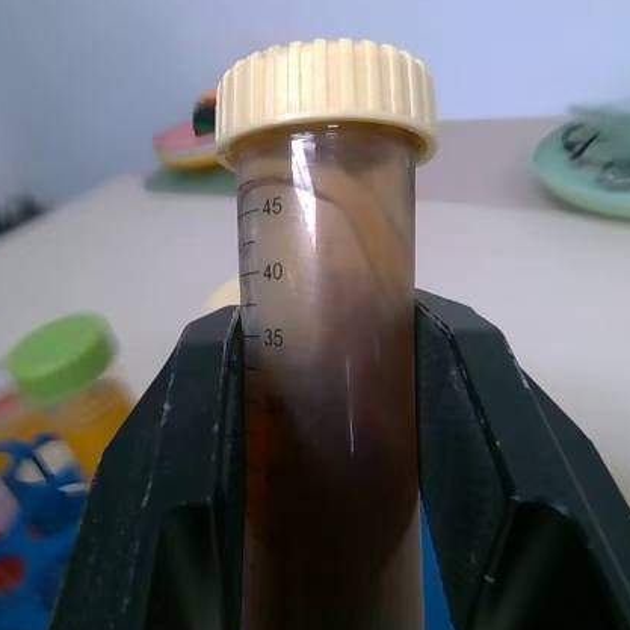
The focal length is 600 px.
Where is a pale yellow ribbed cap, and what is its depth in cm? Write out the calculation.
Position in the image: (345, 79)
Edge pixels: (218, 94), (434, 103)
Span in the image = √((434 - 218)² + (103 - 94)²) = 216 px
Physical span ≈ 3.2 cm
Distance = focal length × physical span / span in the image = 600 × 3.2 / 216 = 8.9 cm
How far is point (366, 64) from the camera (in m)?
0.082
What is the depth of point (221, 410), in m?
0.068
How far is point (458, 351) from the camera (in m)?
0.075
